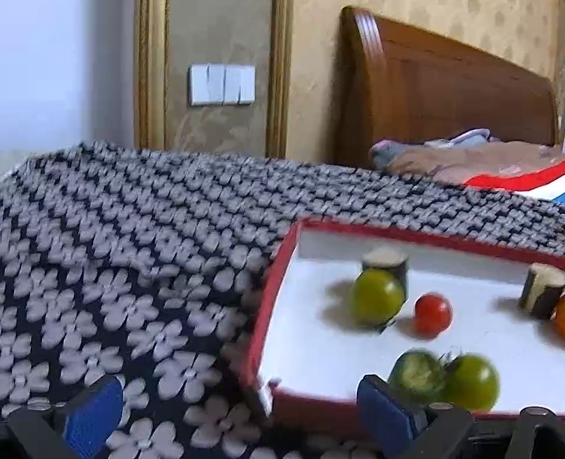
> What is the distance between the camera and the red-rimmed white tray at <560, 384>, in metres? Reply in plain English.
In this image, the depth of the red-rimmed white tray at <560, 384> is roughly 0.238 m.
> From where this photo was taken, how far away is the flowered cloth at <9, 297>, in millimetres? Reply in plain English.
Seen from the camera, the flowered cloth at <9, 297> lies at a depth of 279 mm.
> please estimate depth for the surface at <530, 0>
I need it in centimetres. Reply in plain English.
In camera coordinates, the surface at <530, 0> has a depth of 191.1 cm.
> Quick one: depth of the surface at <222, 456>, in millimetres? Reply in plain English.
The surface at <222, 456> has a depth from the camera of 181 mm.
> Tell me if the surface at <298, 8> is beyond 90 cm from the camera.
yes
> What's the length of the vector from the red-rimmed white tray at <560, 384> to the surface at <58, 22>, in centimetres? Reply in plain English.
In the real scene, the red-rimmed white tray at <560, 384> and the surface at <58, 22> are separated by 104.3 cm, point to point.
